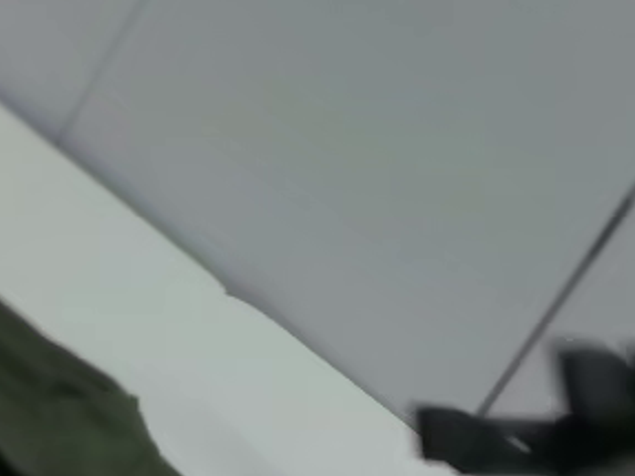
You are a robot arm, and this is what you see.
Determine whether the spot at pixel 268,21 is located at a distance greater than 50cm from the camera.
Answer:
Yes
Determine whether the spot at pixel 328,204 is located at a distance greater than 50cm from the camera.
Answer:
Yes
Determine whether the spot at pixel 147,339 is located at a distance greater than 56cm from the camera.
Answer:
Yes
